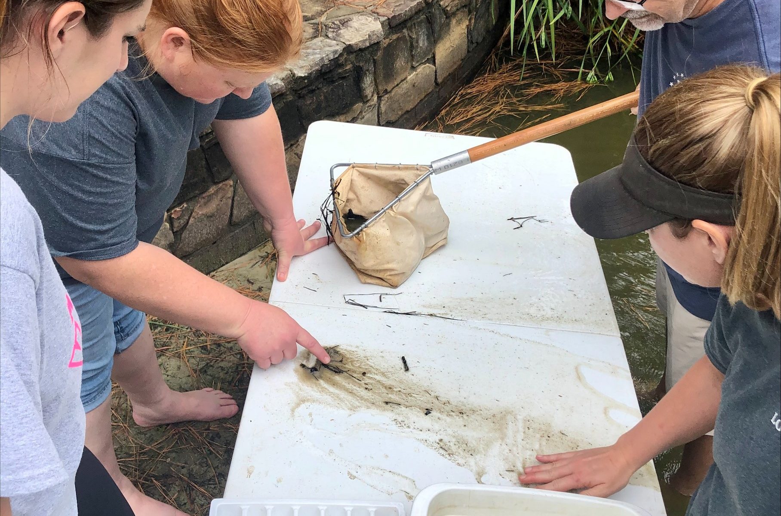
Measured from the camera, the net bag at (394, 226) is 1.85 m away.
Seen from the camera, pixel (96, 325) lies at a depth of 1.74 m.
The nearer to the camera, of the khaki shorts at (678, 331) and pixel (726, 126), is pixel (726, 126).
